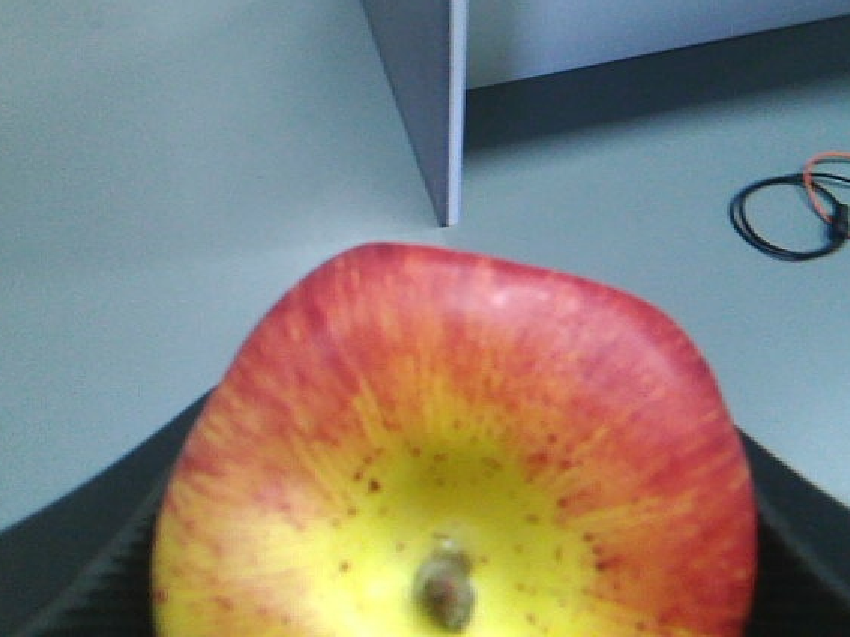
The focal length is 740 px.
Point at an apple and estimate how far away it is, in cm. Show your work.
Location: (452, 440)
Edges: (186, 440), (738, 440)
Apparent size = 738 − 186 = 552 px
Real size ≈ 6.1 cm
Distance from the camera = focal length × real size / apparent size = 740 × 6.1 / 552 = 8.2 cm
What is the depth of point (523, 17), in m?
1.382
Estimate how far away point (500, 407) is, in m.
0.080
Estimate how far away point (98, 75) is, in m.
1.485
